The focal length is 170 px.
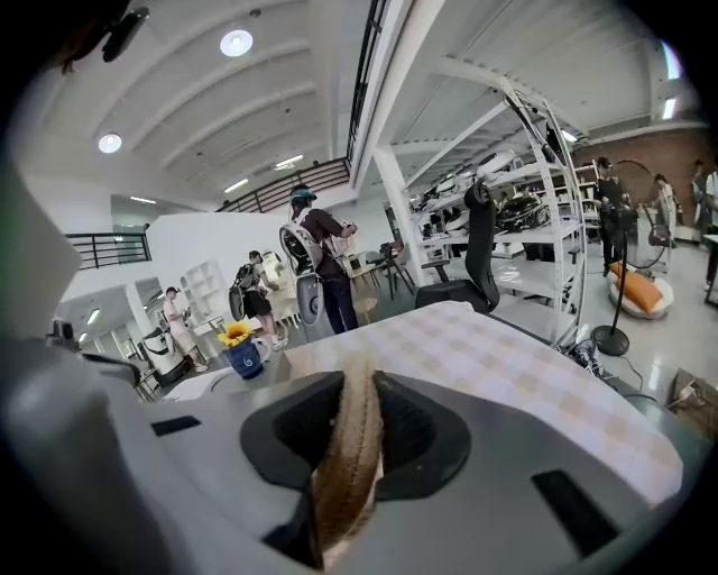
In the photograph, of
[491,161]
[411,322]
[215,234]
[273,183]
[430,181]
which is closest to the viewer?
[411,322]

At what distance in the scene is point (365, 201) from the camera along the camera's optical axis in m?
5.35

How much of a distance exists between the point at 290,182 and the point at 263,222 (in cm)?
207.7

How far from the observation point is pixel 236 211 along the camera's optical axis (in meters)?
4.08

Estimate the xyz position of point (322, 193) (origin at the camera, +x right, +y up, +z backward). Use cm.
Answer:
(-105.4, 265.7, -430.4)

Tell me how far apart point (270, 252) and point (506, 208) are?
3.57 m

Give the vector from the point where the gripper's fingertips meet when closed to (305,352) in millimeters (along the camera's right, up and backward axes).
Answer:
(-160, -139, -381)

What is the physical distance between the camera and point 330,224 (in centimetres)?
135.4

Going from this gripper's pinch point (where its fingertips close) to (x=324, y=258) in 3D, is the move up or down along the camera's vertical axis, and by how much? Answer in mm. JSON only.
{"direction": "up", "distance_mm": 311}

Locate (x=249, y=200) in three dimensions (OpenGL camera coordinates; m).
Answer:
(-3.211, 2.572, -4.081)

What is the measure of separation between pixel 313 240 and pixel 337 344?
104.4 cm

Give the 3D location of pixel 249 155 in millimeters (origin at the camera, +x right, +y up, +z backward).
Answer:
(-4079, 4923, -4619)

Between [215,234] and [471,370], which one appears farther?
[215,234]

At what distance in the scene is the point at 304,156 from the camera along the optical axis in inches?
240.38

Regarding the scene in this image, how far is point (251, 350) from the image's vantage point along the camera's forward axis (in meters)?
0.34

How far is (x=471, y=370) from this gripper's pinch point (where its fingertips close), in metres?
0.24

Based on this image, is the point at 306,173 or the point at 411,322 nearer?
the point at 411,322

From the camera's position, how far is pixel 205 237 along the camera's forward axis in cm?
275.8

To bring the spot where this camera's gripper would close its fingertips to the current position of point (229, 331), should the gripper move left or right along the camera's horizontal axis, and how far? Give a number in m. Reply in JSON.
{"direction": "left", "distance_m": 0.328}

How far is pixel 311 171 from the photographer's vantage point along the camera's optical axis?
164.33 inches

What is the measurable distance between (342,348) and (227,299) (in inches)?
147.67

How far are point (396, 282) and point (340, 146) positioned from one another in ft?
19.08

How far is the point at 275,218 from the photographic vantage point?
3.00m

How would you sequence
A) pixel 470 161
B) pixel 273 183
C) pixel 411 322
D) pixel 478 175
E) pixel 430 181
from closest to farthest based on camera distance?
pixel 411 322, pixel 478 175, pixel 470 161, pixel 430 181, pixel 273 183

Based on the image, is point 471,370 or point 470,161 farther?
point 470,161

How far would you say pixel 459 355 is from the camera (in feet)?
0.91

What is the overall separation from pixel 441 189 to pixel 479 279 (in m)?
1.22
